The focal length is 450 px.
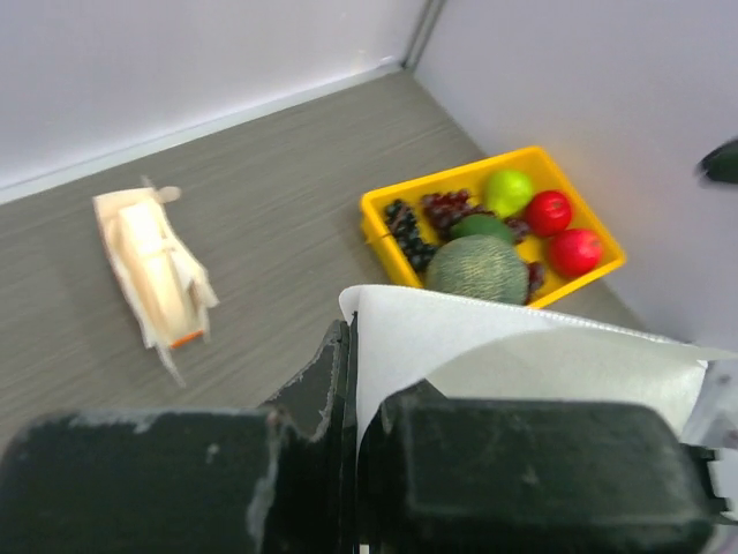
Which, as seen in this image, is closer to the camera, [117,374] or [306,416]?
[306,416]

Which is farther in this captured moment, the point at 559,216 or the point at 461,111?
the point at 461,111

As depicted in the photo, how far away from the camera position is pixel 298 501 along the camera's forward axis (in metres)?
0.05

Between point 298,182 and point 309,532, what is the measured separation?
2.132 ft

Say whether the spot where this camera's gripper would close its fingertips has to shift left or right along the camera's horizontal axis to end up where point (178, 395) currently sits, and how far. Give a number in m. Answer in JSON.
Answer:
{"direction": "left", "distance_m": 0.207}

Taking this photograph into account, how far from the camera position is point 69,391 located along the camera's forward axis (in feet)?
1.53

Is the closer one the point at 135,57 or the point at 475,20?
the point at 135,57

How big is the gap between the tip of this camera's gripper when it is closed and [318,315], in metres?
0.44

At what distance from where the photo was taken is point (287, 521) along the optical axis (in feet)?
0.14

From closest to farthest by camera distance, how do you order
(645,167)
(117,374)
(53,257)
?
(117,374), (53,257), (645,167)

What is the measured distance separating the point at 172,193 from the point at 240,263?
0.413ft

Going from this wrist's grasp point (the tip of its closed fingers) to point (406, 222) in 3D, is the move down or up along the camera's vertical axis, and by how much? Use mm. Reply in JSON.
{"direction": "up", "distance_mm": 98}

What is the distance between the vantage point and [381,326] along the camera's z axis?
0.392 ft

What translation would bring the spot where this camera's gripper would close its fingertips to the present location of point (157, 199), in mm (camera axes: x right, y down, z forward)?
(-217, -101, 318)

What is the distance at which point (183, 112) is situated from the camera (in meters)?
0.65

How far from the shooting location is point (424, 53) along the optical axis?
0.88 m

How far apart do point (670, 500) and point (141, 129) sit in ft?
2.36

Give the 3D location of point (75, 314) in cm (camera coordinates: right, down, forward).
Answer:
(-33.0, 3.9, 50.2)

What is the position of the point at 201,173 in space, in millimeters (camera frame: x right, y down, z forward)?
(-238, -149, 636)

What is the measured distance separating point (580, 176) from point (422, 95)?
325 mm

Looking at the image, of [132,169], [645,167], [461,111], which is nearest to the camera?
[132,169]

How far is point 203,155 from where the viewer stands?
0.65 m

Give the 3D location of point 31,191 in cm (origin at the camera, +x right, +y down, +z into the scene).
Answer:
(-42.0, -10.9, 55.6)

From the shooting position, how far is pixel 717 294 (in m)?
0.68

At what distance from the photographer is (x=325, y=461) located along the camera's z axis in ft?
0.16

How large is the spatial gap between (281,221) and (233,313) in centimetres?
15.4

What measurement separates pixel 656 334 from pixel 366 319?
0.83 meters
